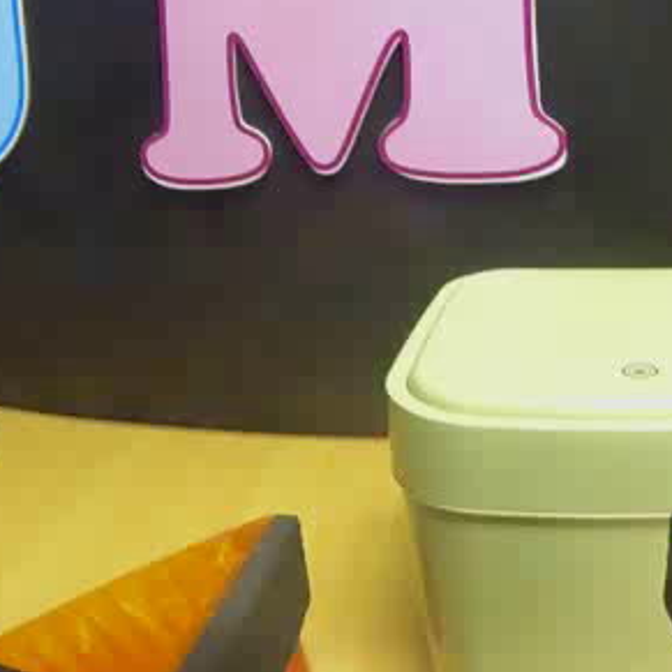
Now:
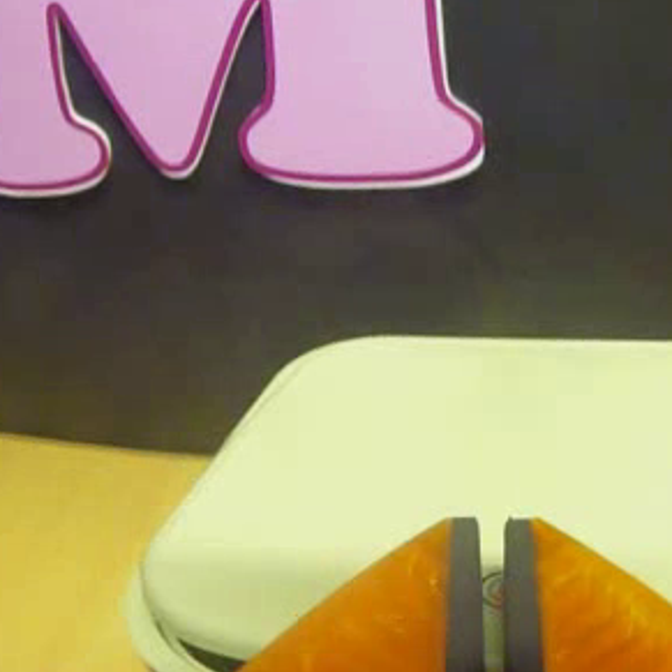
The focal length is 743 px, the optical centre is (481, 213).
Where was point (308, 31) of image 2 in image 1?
[437, 61]
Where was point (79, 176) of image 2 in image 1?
[243, 173]
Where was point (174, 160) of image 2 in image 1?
[324, 160]
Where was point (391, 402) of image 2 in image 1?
[536, 293]
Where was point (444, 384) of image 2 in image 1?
[567, 286]
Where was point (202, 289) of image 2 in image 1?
[334, 268]
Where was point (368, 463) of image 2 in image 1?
[533, 315]
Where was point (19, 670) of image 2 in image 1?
hidden
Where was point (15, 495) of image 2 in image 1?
[131, 465]
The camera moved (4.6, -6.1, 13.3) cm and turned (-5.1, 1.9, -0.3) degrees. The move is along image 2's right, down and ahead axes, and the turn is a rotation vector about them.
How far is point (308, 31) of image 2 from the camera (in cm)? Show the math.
Match in image 1: (437, 61)
Lens distortion: too large to triangulate
Estimated depth ~ 39.7 cm
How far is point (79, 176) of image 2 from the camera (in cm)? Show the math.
Match in image 1: (243, 173)
Lens distortion: too large to triangulate
Estimated depth ~ 42.9 cm
